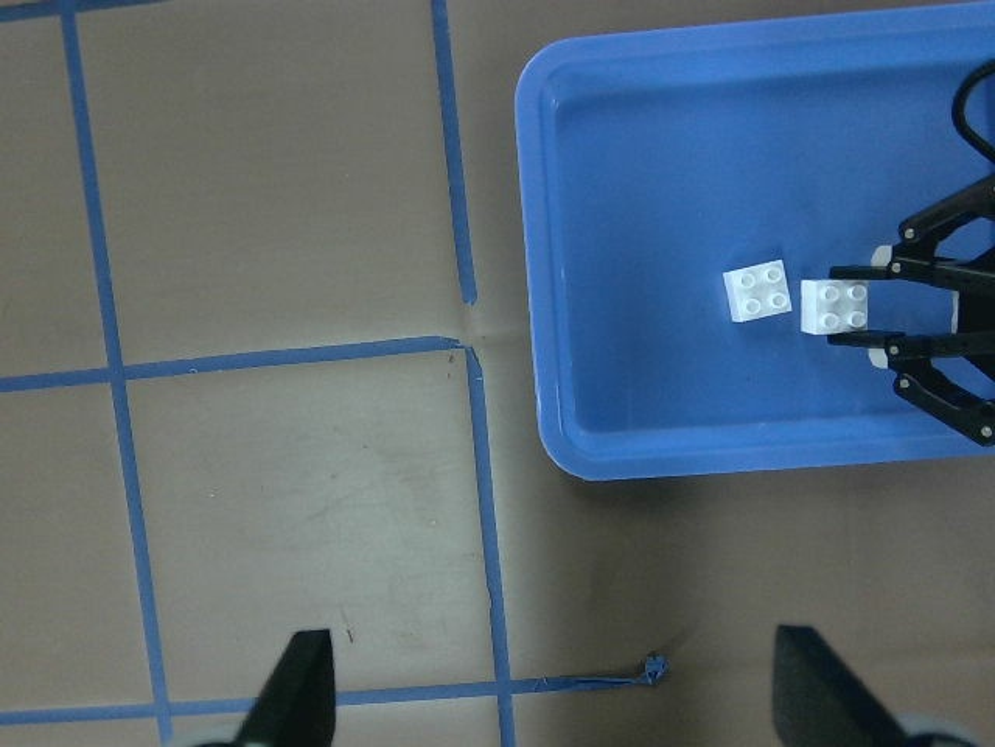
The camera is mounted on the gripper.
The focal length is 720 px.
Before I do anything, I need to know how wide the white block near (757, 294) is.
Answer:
3.6 centimeters
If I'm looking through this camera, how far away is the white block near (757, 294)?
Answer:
44.2 centimeters
